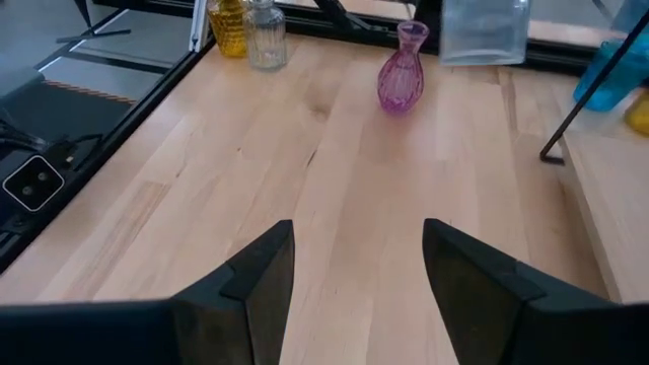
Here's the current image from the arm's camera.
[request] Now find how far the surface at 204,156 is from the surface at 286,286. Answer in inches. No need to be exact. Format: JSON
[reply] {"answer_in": 13}
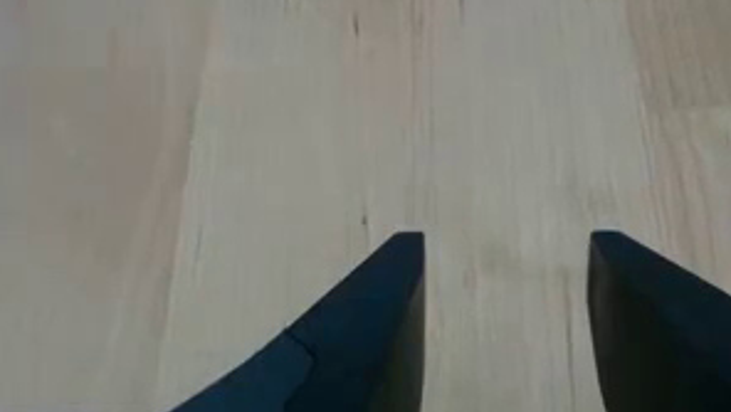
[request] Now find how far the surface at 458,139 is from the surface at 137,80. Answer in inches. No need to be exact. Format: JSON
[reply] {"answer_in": 3}
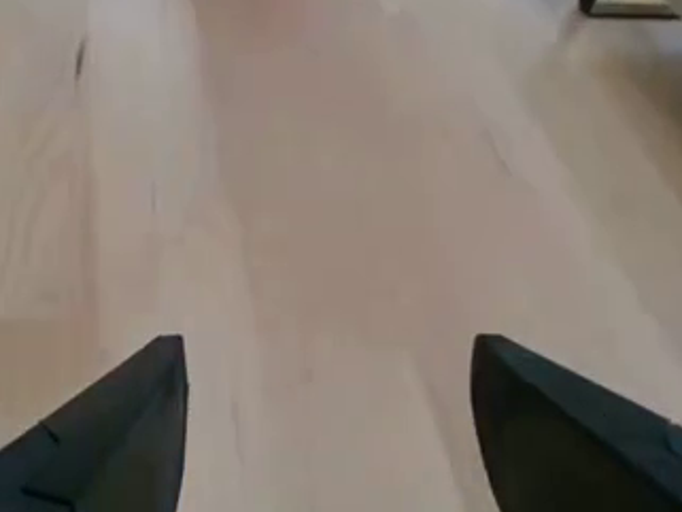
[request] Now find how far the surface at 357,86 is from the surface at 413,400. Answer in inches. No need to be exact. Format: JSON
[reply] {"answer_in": 6}
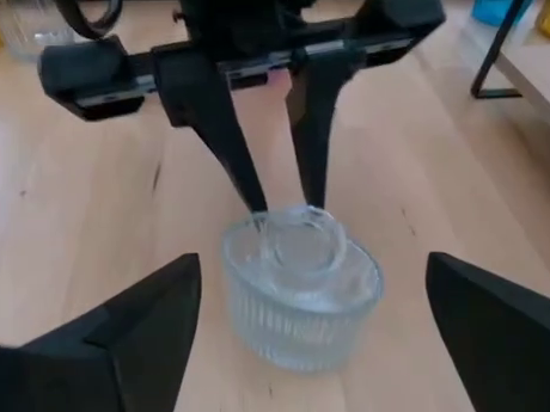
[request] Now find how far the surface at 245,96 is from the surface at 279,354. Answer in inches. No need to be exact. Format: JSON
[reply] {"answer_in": 9}
